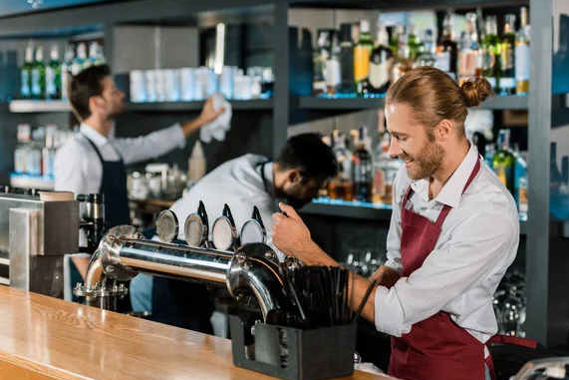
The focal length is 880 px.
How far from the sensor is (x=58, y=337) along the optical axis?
185cm

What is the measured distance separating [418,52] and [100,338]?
2225mm

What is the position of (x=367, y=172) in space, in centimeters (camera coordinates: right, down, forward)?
(35, -8, 378)

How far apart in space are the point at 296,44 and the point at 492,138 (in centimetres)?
93

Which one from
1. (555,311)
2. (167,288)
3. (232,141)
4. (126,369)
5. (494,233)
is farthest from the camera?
(232,141)

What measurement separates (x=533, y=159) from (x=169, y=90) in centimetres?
223

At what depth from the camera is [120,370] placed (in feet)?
5.22

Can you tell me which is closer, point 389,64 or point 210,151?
point 389,64

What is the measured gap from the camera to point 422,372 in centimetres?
213

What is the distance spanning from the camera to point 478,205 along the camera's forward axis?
2.00 meters

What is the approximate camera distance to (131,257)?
2034mm

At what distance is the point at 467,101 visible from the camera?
2.11m

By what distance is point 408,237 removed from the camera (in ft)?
7.41

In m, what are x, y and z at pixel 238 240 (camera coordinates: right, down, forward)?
(-0.10, 0.11, 1.87)

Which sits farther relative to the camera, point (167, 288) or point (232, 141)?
point (232, 141)

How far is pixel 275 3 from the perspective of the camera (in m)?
3.82

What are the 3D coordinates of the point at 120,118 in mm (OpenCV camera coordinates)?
(-926, -404, 4965)

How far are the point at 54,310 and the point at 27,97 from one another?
12.7 feet

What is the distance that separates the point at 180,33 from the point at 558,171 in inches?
99.9

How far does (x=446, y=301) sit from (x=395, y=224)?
1.44 ft

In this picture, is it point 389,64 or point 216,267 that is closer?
point 216,267

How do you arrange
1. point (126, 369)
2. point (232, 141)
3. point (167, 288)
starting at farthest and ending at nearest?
point (232, 141), point (167, 288), point (126, 369)

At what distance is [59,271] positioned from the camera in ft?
8.02
